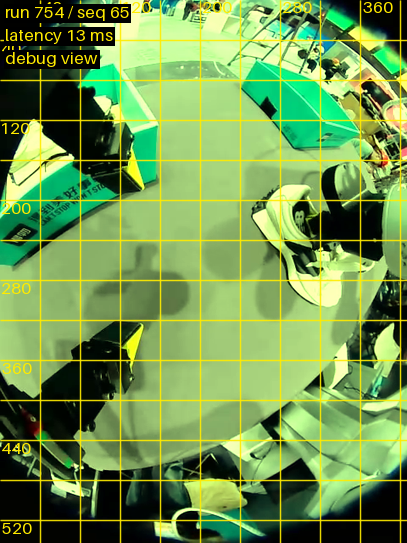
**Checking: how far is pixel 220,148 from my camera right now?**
About 33.3 centimeters

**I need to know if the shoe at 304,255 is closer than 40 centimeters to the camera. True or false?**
True

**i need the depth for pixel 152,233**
About 29.2 centimeters

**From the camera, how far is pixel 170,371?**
About 28.4 centimeters

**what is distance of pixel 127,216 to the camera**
About 28.3 centimeters

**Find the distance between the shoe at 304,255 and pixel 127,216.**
About 32.0 centimeters

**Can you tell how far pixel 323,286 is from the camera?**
About 30.4 centimeters

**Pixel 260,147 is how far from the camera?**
About 36.0 centimeters

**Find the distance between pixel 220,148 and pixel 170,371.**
About 46.5 centimeters

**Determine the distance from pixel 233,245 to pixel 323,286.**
About 20.4 centimeters

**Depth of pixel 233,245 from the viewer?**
About 32.6 centimeters

